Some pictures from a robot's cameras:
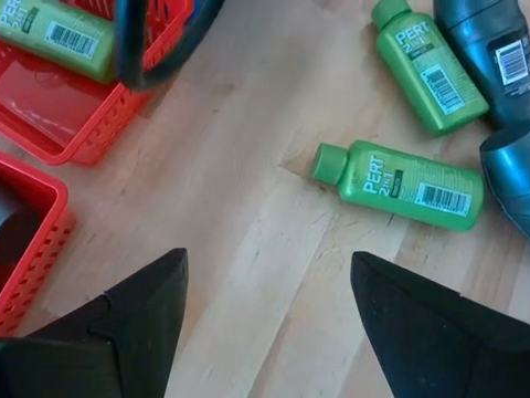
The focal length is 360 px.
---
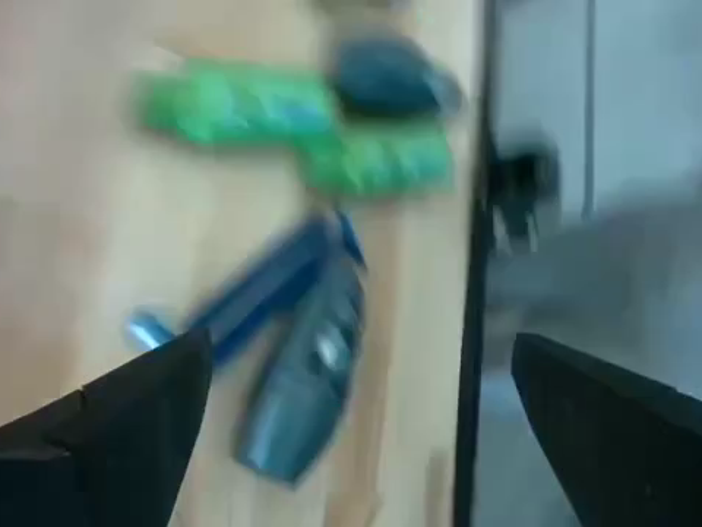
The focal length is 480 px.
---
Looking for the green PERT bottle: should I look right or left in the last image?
left
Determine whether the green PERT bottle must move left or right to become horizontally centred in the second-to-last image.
left
